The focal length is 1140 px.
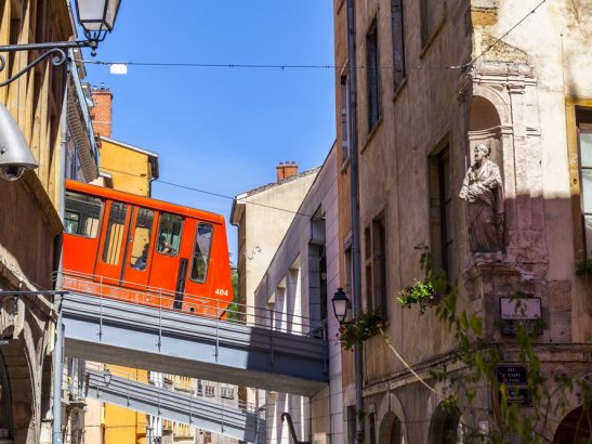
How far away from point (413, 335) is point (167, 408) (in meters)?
19.7

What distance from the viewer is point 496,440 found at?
17.4 feet

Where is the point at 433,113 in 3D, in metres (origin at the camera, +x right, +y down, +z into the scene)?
(1.70, -1.35, 14.07)

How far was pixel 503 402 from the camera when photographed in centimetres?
545

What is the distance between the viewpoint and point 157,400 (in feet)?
110

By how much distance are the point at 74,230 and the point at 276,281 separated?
1136 centimetres

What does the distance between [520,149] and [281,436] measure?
78.8ft

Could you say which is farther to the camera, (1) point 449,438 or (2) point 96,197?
(2) point 96,197

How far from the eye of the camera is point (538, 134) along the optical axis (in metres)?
11.9

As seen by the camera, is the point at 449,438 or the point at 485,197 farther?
the point at 485,197

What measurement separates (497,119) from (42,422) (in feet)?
27.9

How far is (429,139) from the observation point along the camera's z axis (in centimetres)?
1430

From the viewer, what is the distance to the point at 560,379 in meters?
5.99

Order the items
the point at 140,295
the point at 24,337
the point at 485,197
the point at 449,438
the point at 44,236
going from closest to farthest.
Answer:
the point at 449,438 < the point at 485,197 < the point at 24,337 < the point at 44,236 < the point at 140,295

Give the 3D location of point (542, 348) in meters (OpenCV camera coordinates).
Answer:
(2.45, 1.25, 11.29)

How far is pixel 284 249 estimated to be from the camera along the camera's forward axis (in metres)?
33.5

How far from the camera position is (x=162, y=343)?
22556 mm

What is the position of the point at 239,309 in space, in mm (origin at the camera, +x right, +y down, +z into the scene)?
(-2811, 4351, 56665)

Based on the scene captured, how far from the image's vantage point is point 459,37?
1277 centimetres

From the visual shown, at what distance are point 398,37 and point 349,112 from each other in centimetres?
393

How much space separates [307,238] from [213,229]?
2.30 m

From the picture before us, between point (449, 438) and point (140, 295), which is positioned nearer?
point (449, 438)

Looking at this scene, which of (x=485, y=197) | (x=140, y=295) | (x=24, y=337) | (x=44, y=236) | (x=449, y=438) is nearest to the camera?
(x=449, y=438)
